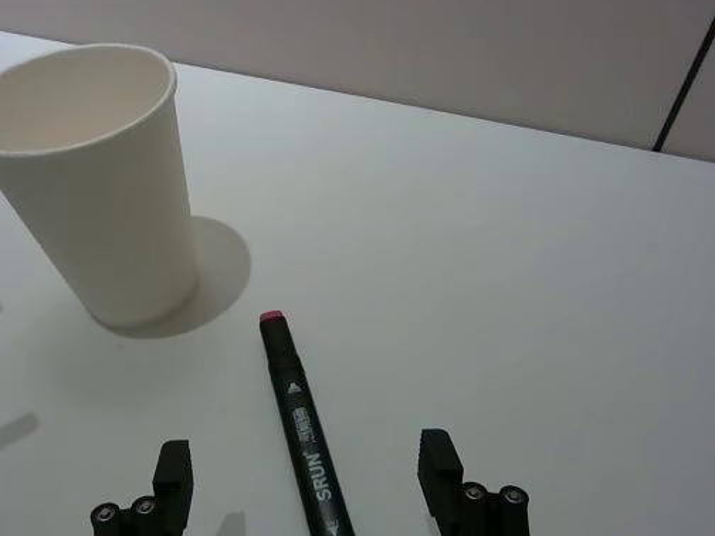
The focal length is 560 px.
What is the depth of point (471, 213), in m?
0.335
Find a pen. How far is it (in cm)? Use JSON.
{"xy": [292, 387], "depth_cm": 24.7}
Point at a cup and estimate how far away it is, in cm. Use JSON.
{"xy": [98, 189], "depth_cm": 22.0}
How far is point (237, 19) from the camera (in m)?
0.428
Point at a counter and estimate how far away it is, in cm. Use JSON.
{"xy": [522, 274], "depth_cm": 30.3}
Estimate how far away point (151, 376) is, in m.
0.276
